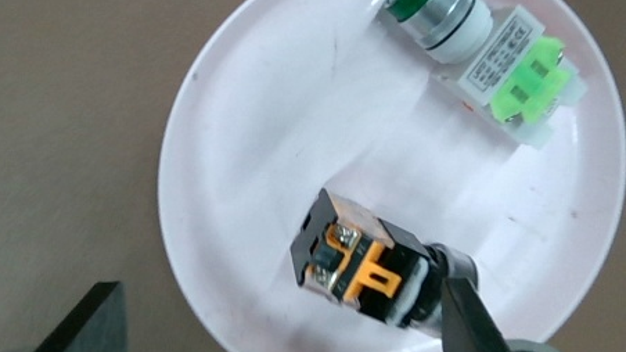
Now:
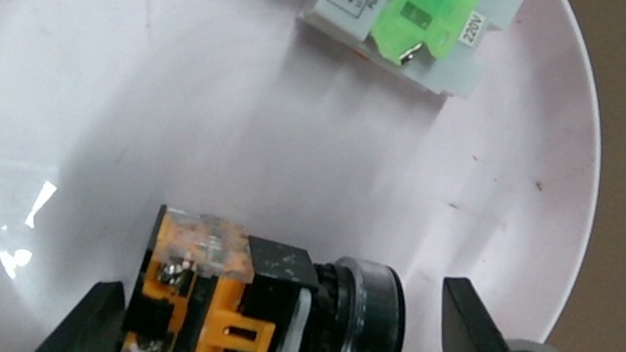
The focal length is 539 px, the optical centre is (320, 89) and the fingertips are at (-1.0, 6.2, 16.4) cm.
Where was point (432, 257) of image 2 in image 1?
[491, 252]
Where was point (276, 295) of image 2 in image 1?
[405, 258]
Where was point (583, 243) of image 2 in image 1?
[600, 259]
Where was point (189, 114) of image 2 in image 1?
[347, 131]
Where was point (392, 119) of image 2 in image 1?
[481, 153]
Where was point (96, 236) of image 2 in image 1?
[274, 203]
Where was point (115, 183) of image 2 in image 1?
[292, 170]
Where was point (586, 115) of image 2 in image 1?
[617, 172]
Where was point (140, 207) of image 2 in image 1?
[305, 188]
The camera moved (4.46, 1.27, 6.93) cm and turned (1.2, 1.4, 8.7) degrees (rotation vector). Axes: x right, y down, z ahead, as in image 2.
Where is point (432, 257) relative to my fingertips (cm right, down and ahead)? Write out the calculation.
Match in image 1: (491, 252)
Lens distortion: small
Corrected for the turn = (491, 252) rotated by (-1.2, -1.4, -8.7) degrees = (501, 236)
Disparity in x = 501 - 432 = 69 px
Pixels from centre = 501 - 320 = 181 px
Depth = (focal length * move right - pixels from centre * move ahead) / disparity = (539 * 4.46 - 181 * 6.93) / 69 = (2403.94 - 1254.33) / 69 = 1149.61 / 69 = 16.7 cm
Right of the camera = (x - centre x) * depth / focal length = (432 - 320) * 16.7 / 539 = 3.5 cm
Down from the camera = (y - centre y) * depth / focal length = (257 - 89) * 16.7 / 539 = 5.2 cm
Offset = (right, down, depth) - fingertips = (3.5, 5.2, 16.7) - (-1.0, 6.2, 16.4) = (4.5, -1.0, 0.3) cm
Between the fingers? maybe
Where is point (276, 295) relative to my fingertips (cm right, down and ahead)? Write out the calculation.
Match in image 1: (405, 258)
Lens distortion: small
Corrected for the turn = (405, 258) rotated by (-1.2, -1.4, -8.7) degrees = (418, 256)
Disparity in x = 418 - 276 = 142 px
Pixels from centre = 418 - 320 = 98 px
Depth = (focal length * move right - pixels from centre * move ahead) / disparity = (539 * 4.46 - 98 * 6.93) / 142 = (2403.94 - 679.14) / 142 = 1724.8 / 142 = 12.1 cm
Right of the camera = (x - centre x) * depth / focal length = (276 - 320) * 12.1 / 539 = -1.0 cm
Down from the camera = (y - centre y) * depth / focal length = (295 - 89) * 12.1 / 539 = 4.6 cm
Offset = (right, down, depth) - fingertips = (-1.0, 4.6, 12.1) - (-1.0, 6.2, 16.4) = (0.0, -1.6, -4.3) cm
Between the fingers? no
